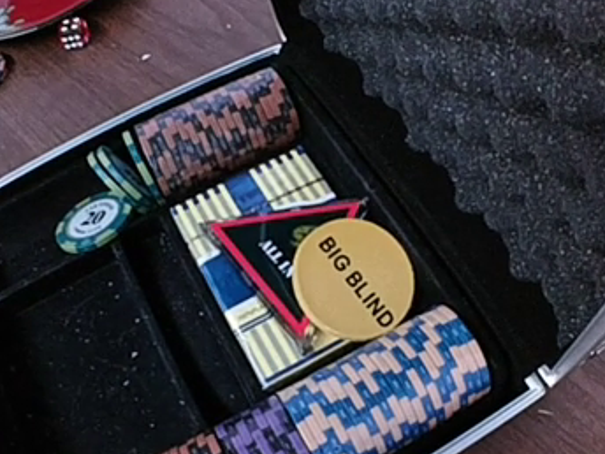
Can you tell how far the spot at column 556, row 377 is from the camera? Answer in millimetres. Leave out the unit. 187
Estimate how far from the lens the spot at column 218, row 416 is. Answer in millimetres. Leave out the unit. 224
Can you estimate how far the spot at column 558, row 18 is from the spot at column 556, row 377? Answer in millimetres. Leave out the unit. 132
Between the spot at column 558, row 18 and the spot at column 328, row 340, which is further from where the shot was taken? spot at column 328, row 340
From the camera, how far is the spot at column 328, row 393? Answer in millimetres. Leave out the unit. 193
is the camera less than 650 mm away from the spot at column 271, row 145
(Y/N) Y
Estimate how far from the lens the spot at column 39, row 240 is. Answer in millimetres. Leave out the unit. 275
